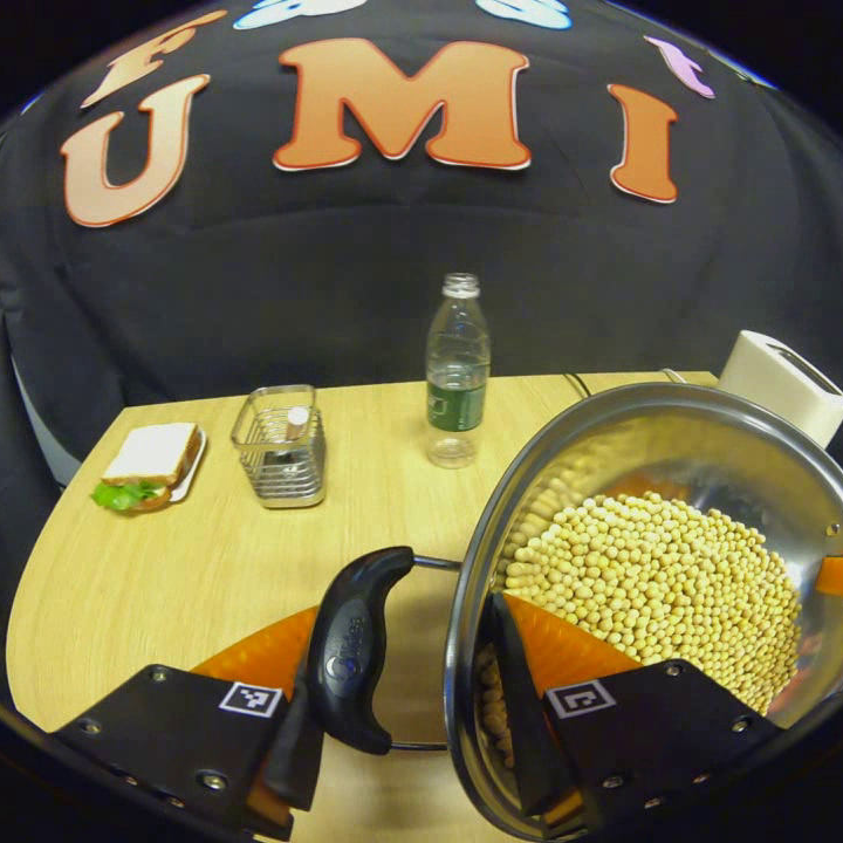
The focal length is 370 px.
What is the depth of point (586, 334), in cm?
58.4
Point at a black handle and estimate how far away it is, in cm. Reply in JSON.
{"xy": [344, 657], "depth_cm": 8.5}
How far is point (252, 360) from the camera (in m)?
0.58
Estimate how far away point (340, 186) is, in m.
0.40
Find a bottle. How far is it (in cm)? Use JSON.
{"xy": [459, 347], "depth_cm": 32.5}
